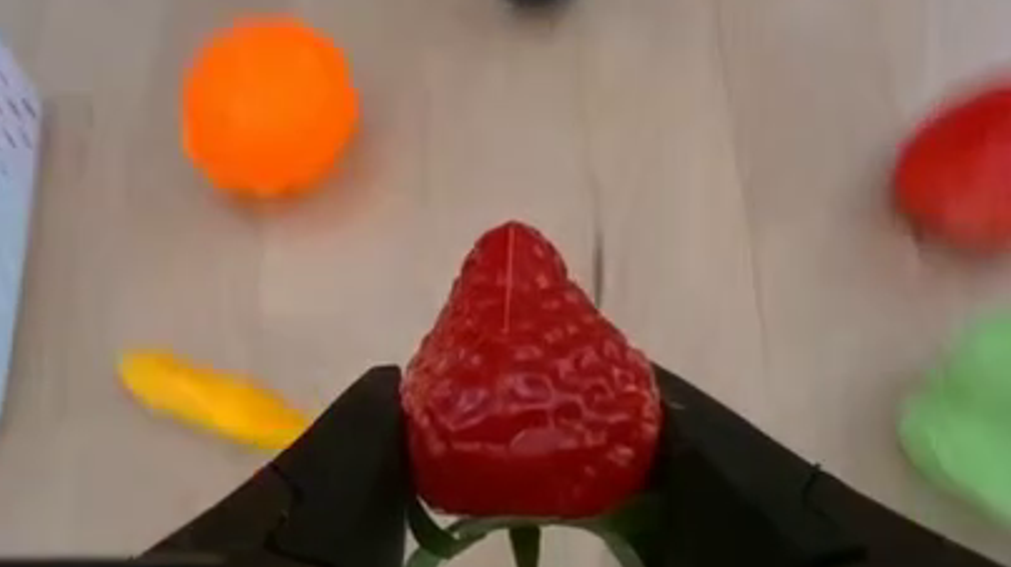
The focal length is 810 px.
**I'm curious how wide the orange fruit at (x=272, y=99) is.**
4.9 cm.

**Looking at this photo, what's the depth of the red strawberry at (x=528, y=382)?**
8.2 cm.

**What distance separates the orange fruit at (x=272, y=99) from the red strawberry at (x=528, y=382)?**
15.9 cm.

